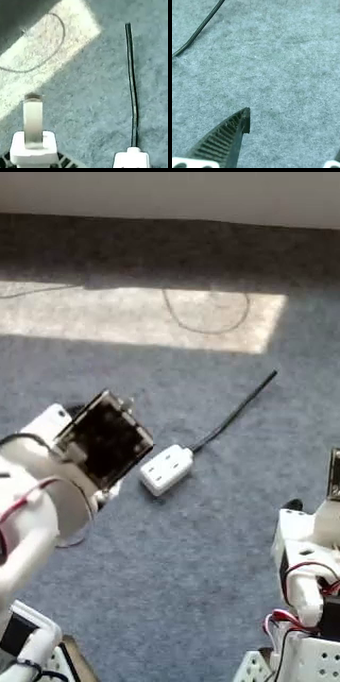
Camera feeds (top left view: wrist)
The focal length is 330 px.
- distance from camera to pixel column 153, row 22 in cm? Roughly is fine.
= 37
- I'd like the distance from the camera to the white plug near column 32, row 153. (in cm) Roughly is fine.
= 12
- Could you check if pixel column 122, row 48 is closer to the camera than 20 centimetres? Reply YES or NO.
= NO.
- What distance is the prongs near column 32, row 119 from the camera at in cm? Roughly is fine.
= 12
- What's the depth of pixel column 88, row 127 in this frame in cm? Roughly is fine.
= 32
